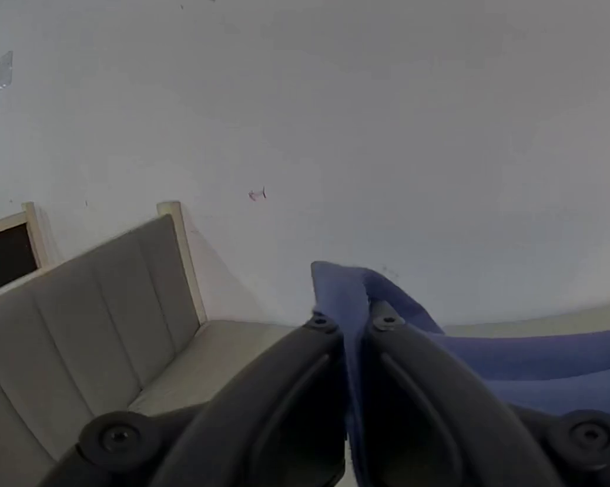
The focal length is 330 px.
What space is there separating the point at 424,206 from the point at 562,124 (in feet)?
1.322

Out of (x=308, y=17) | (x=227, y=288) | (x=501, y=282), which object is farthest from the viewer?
(x=227, y=288)

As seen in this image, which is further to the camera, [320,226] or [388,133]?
[320,226]

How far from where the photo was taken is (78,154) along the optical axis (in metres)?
1.014

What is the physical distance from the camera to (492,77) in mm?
605

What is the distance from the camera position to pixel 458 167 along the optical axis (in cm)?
70.8

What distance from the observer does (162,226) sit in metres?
0.879

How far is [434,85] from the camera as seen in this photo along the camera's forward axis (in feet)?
2.140

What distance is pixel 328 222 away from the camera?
2.780 feet

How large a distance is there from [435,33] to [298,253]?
0.653m

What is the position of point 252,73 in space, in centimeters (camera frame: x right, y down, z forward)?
(-14.3, -41.8, 75.7)

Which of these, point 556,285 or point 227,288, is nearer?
point 556,285

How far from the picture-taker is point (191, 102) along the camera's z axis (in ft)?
2.722

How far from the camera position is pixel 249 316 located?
1029 millimetres

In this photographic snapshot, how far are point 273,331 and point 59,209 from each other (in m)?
0.987

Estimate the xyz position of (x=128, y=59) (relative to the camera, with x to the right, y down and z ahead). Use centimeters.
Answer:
(-56.4, -52.1, 83.4)

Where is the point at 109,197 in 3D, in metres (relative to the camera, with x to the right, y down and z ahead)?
(-0.676, -0.122, 1.032)

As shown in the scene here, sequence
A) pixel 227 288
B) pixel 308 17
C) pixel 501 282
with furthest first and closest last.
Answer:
pixel 227 288 > pixel 501 282 > pixel 308 17

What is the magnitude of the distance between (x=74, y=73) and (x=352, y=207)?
1.065m

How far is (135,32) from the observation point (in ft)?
2.615

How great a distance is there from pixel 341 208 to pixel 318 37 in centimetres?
42.5

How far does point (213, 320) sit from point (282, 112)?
0.671 metres

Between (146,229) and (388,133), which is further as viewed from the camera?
(146,229)
